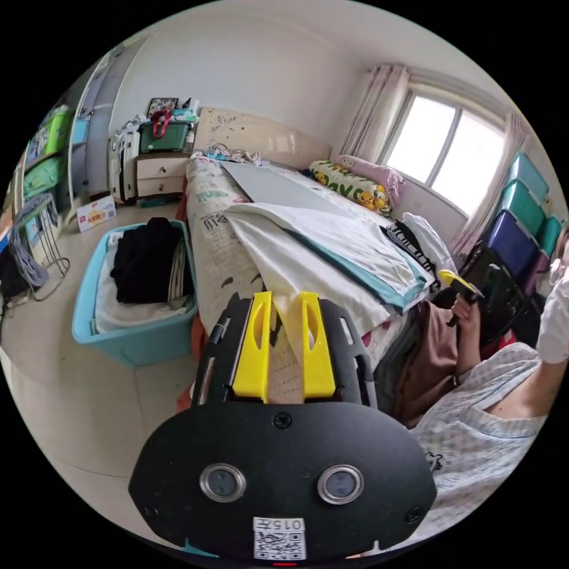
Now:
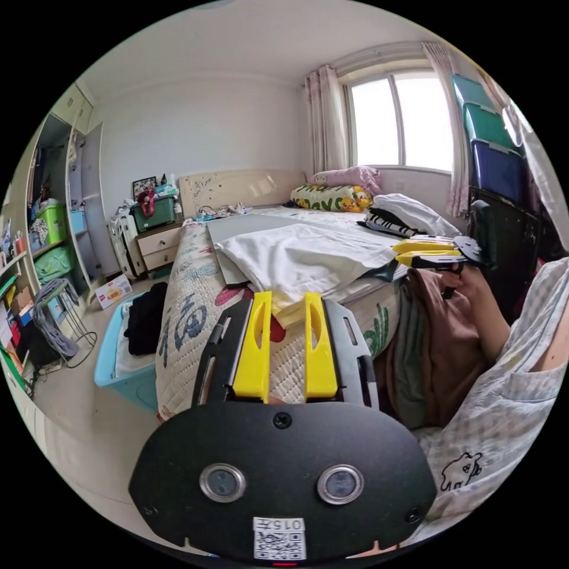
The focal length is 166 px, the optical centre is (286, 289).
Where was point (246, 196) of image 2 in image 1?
[263, 147]
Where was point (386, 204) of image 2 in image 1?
[412, 225]
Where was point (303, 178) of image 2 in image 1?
[327, 152]
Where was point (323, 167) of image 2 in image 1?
[353, 152]
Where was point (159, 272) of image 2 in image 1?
[149, 201]
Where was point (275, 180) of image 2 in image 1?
[297, 142]
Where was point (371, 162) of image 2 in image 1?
[400, 169]
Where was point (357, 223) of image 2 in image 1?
[380, 229]
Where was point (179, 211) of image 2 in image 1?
[190, 140]
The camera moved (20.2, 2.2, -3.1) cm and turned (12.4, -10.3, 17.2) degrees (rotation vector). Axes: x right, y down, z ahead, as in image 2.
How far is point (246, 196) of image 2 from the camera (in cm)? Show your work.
Same point in image 1: (263, 147)
Lens distortion: too large to triangulate
Depth ~ 262.1 cm
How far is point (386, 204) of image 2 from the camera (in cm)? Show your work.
Same point in image 1: (412, 225)
Lens distortion: too large to triangulate
Depth ~ 73.7 cm
